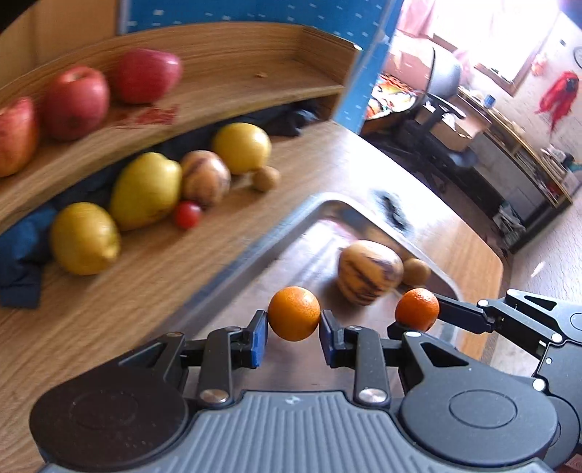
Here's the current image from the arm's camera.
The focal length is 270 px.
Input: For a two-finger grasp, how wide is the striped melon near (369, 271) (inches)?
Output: Approximately 2.1 in.
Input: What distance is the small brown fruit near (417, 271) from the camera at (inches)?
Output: Depth: 9.3 in.
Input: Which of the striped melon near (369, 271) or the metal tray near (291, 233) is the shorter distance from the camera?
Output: The striped melon is in front.
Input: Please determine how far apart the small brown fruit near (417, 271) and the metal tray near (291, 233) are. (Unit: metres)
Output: It comes to 0.124 m.
